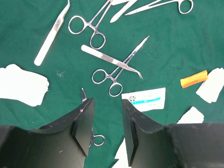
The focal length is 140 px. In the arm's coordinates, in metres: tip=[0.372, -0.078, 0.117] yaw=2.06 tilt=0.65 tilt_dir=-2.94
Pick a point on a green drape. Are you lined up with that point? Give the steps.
Green drape: at (168, 45)
Going straight down, the gripper lands at: (97, 79)
Offset right in the picture ≈ 0.133 m
Offset up in the picture ≈ 0.059 m
Picture right, in the arm's axes = (cos(yaw), sin(yaw)) = (cos(2.06), sin(2.06)) = (-0.470, 0.883)
Picture up, in the arm's axes = (-sin(yaw), cos(yaw)) = (-0.883, -0.470)
Move = offset right × picture right + offset up × picture up = 0.133 × (-0.470, 0.883) + 0.059 × (-0.883, -0.470) = (-0.115, 0.090) m
Goal = tip + move = (0.372, -0.078) + (-0.115, 0.090) = (0.257, 0.012) m
Distance to move = √((-0.115)² + 0.090²) = 0.146 m
Lined up (within 0.02 m)? 0.146 ≥ 0.02, so no
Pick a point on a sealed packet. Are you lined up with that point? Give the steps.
Sealed packet: at (147, 99)
Going straight down, the gripper lands at: (97, 79)
Offset right in the picture ≈ 0.099 m
Offset up in the picture ≈ -0.046 m
Picture right, in the arm's axes = (cos(yaw), sin(yaw)) = (cos(2.06), sin(2.06)) = (-0.470, 0.883)
Picture up, in the arm's axes = (-sin(yaw), cos(yaw)) = (-0.883, -0.470)
Move = offset right × picture right + offset up × picture up = 0.099 × (-0.470, 0.883) + (-0.046) × (-0.883, -0.470) = (-0.006, 0.109) m
Goal = tip + move = (0.372, -0.078) + (-0.006, 0.109) = (0.366, 0.031) m
Distance to move = √((-0.006)² + 0.109²) = 0.109 m
Lined up (within 0.02 m)? 0.109 ≥ 0.02, so no
